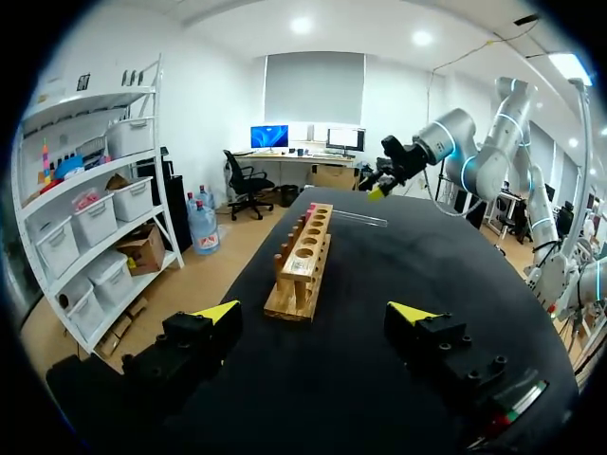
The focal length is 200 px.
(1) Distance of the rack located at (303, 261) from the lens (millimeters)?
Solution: 241 millimeters
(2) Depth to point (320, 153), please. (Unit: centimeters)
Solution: 259.4 centimeters
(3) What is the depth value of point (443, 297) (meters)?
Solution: 0.288 meters
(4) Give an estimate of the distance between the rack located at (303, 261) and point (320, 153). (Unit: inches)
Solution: 102.6 inches
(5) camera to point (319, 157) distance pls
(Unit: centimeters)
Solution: 229.4 centimeters
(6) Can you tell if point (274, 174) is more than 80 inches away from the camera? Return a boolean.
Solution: true
